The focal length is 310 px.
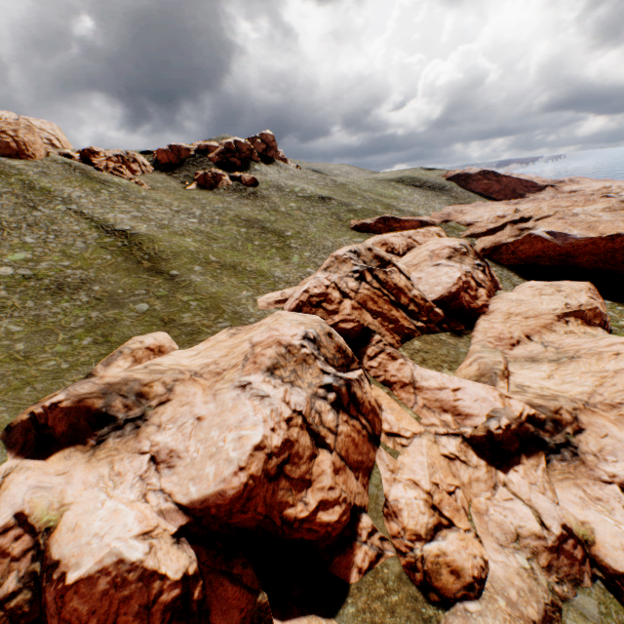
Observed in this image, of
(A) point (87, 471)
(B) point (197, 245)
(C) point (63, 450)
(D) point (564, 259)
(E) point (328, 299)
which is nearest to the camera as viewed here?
(A) point (87, 471)

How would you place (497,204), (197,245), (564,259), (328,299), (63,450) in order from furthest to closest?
(497,204) → (564,259) → (197,245) → (328,299) → (63,450)

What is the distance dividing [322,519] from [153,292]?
87.1 ft

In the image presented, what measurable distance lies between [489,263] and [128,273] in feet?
168

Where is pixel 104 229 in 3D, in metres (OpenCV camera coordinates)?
(-25.61, -10.18, 38.56)

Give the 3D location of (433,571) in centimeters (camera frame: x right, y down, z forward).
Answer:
(597, 1278, 1535)

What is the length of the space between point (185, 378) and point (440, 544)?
17367 mm

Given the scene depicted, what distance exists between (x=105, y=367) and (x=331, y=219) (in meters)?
47.2

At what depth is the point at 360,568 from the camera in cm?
1552

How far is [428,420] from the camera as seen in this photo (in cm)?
2344

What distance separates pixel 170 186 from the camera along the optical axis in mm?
59625

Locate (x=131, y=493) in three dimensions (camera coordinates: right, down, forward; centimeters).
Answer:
(-840, 844, 1448)

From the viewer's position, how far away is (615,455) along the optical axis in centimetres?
1994

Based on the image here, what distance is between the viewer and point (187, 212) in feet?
171

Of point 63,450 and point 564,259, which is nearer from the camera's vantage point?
point 63,450

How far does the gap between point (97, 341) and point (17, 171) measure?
1525 inches

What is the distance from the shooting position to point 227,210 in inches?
2183

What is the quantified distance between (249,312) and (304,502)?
20.4 m

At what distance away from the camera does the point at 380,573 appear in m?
15.5

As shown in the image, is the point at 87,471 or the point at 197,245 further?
the point at 197,245

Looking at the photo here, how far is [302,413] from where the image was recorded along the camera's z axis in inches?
659

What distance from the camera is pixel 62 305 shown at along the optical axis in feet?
92.0

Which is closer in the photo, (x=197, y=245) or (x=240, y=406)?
(x=240, y=406)
